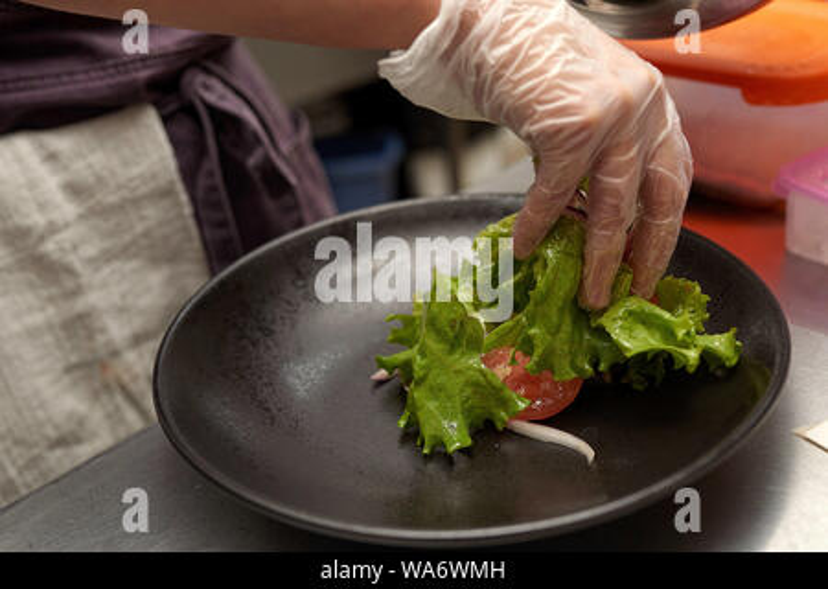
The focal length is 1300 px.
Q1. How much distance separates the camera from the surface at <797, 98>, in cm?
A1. ~65.4 centimetres

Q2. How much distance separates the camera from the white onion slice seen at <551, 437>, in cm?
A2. ~55.7 centimetres

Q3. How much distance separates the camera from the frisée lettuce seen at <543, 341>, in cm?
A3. ~57.1 centimetres

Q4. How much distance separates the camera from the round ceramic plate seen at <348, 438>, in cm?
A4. ~57.7 centimetres

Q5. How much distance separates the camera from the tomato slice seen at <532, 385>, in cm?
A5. ~58.0 centimetres

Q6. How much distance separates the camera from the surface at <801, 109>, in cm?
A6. ~67.8 centimetres

